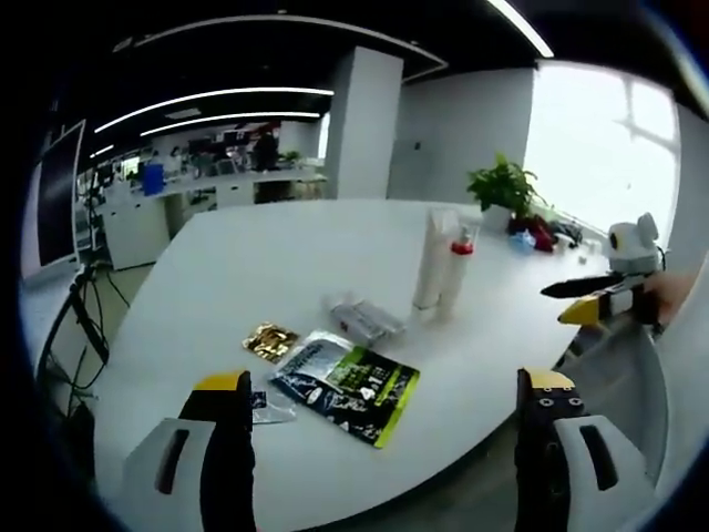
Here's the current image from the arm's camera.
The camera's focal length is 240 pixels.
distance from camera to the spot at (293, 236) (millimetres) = 661
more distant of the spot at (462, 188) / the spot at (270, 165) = spot at (270, 165)
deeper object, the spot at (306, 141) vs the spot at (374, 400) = spot at (306, 141)
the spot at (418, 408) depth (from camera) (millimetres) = 233
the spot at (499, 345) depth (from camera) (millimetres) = 337
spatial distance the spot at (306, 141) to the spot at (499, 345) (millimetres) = 6221
